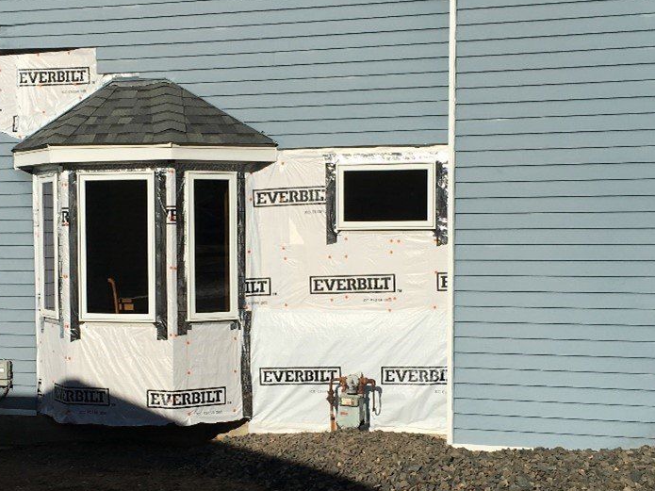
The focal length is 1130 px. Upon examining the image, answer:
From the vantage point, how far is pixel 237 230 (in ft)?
37.4

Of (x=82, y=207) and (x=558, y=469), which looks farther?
(x=82, y=207)

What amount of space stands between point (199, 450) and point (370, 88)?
13.0 feet

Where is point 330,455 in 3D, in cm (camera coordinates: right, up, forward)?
(2, -191, 1019)

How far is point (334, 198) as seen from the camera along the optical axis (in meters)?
11.4

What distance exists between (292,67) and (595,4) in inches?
118

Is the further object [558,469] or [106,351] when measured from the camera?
[106,351]

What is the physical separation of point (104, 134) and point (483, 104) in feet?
11.9

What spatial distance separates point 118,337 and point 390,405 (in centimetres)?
280

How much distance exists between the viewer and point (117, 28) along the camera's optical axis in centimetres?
1177

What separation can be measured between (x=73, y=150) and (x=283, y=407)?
333 cm

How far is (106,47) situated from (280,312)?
131 inches

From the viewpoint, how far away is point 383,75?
1125cm

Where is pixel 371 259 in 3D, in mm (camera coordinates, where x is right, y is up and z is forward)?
(439, -144, 11355)

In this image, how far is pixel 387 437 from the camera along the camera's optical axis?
10849mm

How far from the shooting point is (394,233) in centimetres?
1133

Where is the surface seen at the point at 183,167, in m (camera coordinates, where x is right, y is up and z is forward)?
(-1.41, 0.76, 10.99)

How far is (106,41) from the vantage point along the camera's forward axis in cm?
1180

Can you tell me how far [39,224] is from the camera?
11794 mm

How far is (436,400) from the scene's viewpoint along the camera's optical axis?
443 inches
